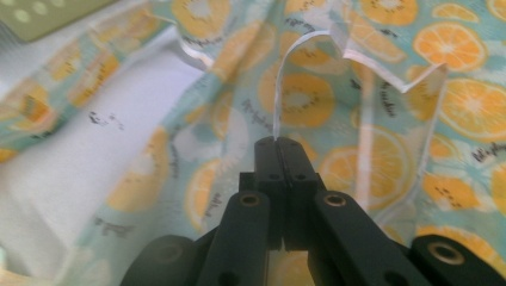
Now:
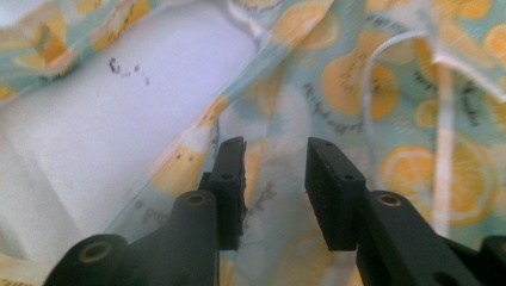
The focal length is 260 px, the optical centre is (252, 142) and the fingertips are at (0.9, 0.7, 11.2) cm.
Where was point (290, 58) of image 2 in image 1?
[235, 86]
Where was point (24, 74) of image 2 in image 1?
[19, 136]
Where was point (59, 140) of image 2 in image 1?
[51, 186]
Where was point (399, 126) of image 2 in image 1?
[335, 131]
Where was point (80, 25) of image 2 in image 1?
[58, 90]
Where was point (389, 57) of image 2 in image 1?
[325, 70]
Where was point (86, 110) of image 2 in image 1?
[72, 158]
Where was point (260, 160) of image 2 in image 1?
[214, 175]
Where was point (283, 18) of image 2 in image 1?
[226, 46]
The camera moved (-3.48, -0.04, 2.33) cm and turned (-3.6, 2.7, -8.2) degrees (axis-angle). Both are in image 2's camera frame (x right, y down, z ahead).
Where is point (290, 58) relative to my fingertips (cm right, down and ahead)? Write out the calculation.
Match in image 1: (235, 86)
Lens distortion: small
Corrected for the turn = (235, 86) rotated by (3.6, -2.7, 8.2) degrees = (232, 66)
Shift in x = 232 - 290 = -58 px
Pixels from centre = 232 - 252 = -20 px
Depth = (focal length * move right - pixels from centre * move ahead) / shift = (260 * (-3.48) - (-20) * 2.33) / (-58) = (-904.8 - (-46.6)) / (-58) = -858.2 / (-58) = 14.8 cm
Right of the camera = (x - centre x) * depth / focal length = (290 - 252) * 14.8 / 260 = 2.2 cm
Down from the camera = (y - centre y) * depth / focal length = (58 - 142) * 14.8 / 260 = -4.8 cm
Offset = (right, down, depth) - fingertips = (2.2, -4.8, 14.8) - (0.9, 0.7, 11.2) = (1.3, -5.5, 3.6) cm
Would closing now pinch that exact spot? no
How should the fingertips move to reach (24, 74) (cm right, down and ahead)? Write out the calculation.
Match in image 1: (19, 136)
Lens distortion: small
Corrected for the turn = (19, 136) rotated by (3.6, -2.7, 8.2) degrees = (-1, 83)
Shift in x = -1 - 24 = -25 px
Pixels from centre = -1 - 252 = -253 px
Depth = (focal length * move right - pixels from centre * move ahead) / shift = (260 * (-3.48) - (-253) * 2.33) / (-25) = (-904.8 - (-589.49)) / (-25) = -315.31 / (-25) = 12.6 cm
Right of the camera: about -11.2 cm
Down from the camera: about -3.3 cm
Offset = (right, down, depth) - fingertips = (-11.2, -3.3, 12.6) - (0.9, 0.7, 11.2) = (-12.1, -4.0, 1.4) cm
Would closing now pinch that exact spot? no
